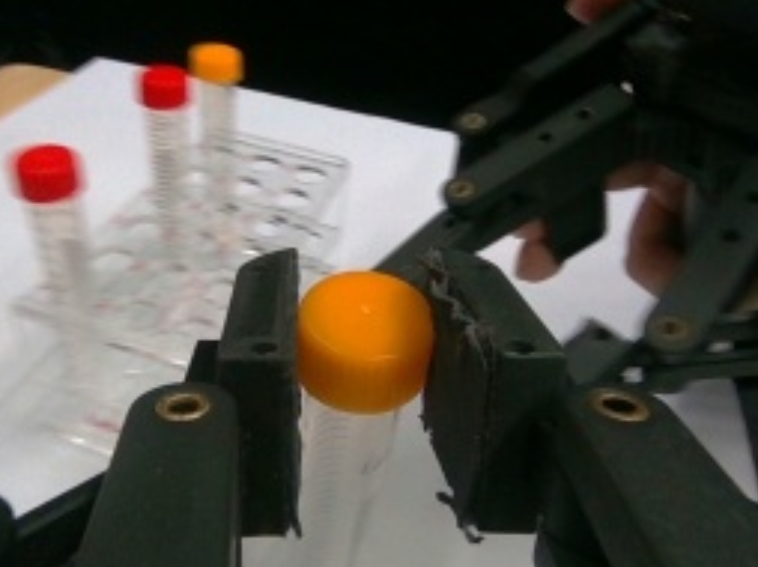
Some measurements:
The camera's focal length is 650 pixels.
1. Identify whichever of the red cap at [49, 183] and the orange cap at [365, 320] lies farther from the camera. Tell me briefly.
The more distant is the red cap.
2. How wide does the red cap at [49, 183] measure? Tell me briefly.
18 millimetres wide.
